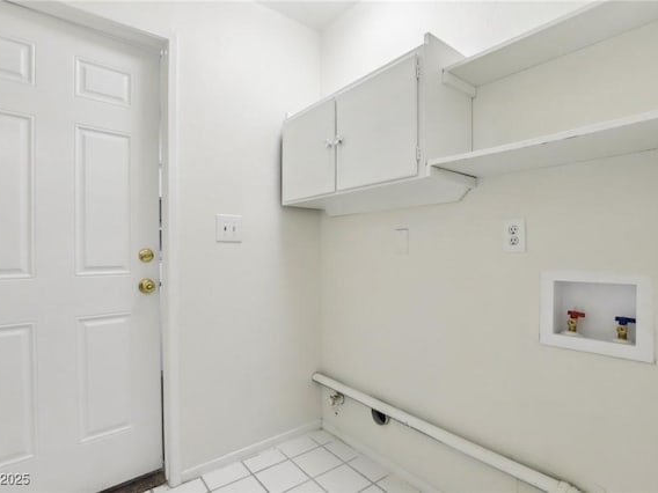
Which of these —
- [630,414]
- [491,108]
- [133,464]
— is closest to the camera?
[630,414]

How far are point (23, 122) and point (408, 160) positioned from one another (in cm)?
142

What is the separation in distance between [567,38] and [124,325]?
192 centimetres

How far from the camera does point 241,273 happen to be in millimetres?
1821

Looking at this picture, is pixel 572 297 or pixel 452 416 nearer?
pixel 572 297

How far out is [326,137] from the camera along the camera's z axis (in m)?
1.63

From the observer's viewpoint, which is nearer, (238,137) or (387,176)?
(387,176)

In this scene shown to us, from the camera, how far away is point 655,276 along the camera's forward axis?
99 cm

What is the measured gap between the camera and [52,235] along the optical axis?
4.69 feet

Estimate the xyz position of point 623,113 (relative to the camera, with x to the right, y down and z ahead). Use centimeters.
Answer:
(85, -38, 105)

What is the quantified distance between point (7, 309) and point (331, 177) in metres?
1.31

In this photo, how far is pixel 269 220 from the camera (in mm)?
1918

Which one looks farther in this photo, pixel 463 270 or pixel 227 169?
pixel 227 169

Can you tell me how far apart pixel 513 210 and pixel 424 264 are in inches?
16.7

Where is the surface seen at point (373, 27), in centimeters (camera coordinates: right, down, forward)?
(22, -108, 180)

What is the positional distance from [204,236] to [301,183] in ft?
1.69

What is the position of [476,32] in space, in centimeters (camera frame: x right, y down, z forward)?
(56, -81, 139)

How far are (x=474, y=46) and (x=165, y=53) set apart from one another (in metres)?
1.31

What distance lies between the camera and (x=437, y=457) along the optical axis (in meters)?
1.50

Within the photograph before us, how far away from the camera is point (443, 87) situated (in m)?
1.30

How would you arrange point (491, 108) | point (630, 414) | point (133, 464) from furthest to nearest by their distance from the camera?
point (133, 464)
point (491, 108)
point (630, 414)

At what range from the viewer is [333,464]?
5.67ft

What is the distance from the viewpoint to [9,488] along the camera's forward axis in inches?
53.2
